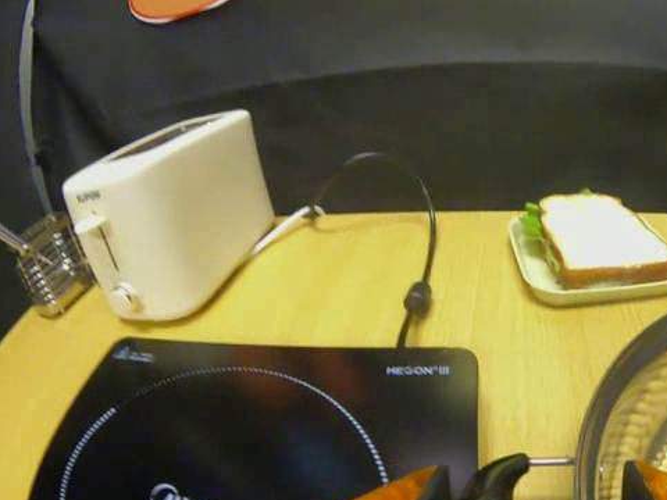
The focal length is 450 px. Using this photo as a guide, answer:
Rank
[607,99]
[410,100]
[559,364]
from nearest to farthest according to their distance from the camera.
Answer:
[559,364] → [607,99] → [410,100]

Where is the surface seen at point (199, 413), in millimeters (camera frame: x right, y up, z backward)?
(-87, -97, -234)

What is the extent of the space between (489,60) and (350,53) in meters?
0.187

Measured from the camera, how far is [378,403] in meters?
0.214

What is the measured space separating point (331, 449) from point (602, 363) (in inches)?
7.35

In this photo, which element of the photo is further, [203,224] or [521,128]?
[521,128]

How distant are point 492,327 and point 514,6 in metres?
0.454

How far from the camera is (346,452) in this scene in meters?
0.189

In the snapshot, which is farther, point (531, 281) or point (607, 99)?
point (607, 99)

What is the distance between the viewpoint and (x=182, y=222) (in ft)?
1.296

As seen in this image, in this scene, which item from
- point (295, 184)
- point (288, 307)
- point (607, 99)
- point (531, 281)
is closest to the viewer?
point (531, 281)

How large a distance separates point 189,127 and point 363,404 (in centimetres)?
41.4

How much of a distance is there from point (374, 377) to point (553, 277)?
197mm

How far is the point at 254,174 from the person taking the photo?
52.2cm

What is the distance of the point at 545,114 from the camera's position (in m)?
0.500

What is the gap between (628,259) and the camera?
285 mm

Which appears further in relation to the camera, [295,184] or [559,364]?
[295,184]

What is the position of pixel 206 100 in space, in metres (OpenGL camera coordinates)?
(-0.223, 0.250, -0.642)

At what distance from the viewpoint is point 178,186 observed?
388 millimetres

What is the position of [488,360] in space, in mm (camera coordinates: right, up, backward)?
(100, -84, -275)

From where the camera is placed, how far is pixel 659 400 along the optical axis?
0.504 ft

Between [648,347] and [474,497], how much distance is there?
11.1 cm

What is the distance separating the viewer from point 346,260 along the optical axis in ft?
1.500
